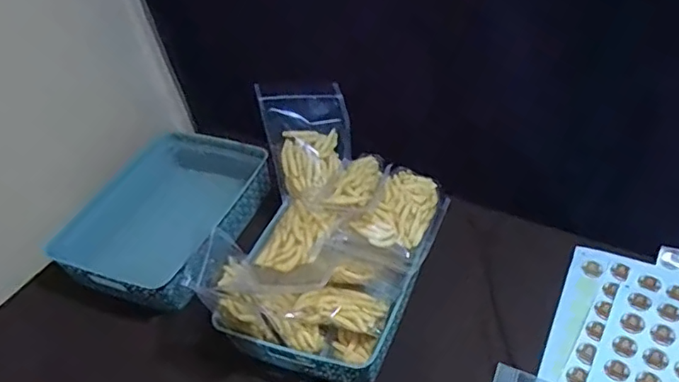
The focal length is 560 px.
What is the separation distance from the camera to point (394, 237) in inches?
29.79

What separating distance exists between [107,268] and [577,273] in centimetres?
69.7

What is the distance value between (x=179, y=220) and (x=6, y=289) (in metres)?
0.310

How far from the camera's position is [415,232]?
2.517 feet

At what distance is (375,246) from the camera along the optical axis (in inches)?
29.26

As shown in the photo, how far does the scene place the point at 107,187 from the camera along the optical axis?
3.110ft

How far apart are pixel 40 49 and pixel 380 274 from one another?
509mm

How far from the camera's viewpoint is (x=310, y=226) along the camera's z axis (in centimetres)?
77.2

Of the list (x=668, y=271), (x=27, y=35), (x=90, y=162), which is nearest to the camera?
(x=27, y=35)

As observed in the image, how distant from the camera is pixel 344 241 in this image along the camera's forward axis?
2.468 ft

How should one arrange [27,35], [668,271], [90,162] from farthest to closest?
1. [90,162]
2. [668,271]
3. [27,35]

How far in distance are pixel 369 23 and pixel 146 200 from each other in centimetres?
48.9

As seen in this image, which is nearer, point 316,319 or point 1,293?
point 316,319

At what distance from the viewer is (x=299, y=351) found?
2.310ft

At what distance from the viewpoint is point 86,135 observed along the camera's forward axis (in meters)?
0.914

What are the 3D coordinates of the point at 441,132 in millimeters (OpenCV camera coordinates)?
(162, -92, 872)

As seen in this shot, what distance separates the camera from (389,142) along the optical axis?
37.15 inches

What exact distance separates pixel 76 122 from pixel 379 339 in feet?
1.828

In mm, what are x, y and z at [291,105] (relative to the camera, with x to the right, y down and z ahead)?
(-73, -135, 907)

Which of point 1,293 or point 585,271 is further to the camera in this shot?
point 1,293

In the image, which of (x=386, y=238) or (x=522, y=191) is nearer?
(x=386, y=238)

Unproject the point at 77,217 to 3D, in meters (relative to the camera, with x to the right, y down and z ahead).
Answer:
(-0.407, 0.043, 0.915)

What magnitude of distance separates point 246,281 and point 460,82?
422 millimetres
